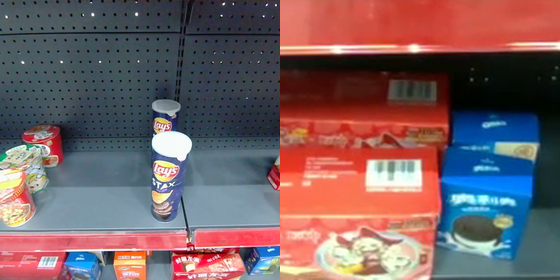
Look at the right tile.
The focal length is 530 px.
Between the point at (300, 20) and the point at (557, 261), the one more in the foreground is the point at (300, 20).
Between the point at (557, 80) and the point at (520, 246), the one more in the foreground is the point at (520, 246).
Between the point at (349, 209) and the point at (502, 69), the one more in the foreground is the point at (349, 209).
The picture puts the point at (499, 72) at a depth of 0.77 m.
